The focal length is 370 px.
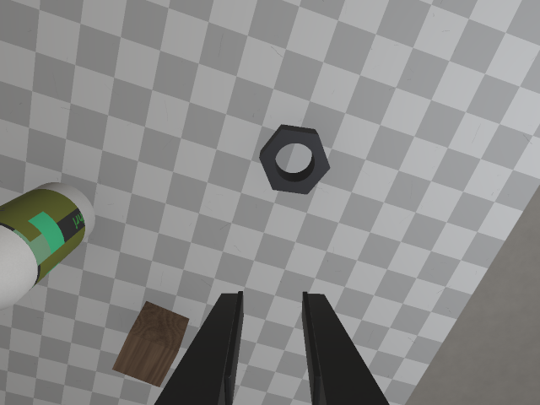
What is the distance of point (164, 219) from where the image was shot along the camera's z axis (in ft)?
0.860

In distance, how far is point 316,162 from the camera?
225 millimetres

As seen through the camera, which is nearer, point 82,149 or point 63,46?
point 63,46

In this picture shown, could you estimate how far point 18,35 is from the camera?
8.69 inches

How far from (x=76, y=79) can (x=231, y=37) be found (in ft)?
0.331

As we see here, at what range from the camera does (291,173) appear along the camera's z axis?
0.248 m

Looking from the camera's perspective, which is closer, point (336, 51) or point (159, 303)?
point (336, 51)

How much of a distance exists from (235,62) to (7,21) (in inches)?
5.41

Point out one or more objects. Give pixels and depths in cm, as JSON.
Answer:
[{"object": "bottle", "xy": [40, 235], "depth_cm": 20.4}, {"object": "nut", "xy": [299, 178], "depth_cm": 23.5}, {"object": "cube", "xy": [152, 344], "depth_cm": 25.6}]

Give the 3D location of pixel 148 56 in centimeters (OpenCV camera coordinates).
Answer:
(-7.4, -8.9, 22.4)

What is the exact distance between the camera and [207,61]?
225mm

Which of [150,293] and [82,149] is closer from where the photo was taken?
[82,149]

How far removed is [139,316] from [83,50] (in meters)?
0.183

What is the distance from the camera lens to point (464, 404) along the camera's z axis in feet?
4.807

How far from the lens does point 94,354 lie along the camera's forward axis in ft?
1.005

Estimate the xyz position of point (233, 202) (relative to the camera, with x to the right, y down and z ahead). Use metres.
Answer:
(-0.026, 0.000, 0.257)

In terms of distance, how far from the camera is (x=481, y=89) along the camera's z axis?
0.228 meters

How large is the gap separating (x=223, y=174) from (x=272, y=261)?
0.075 metres
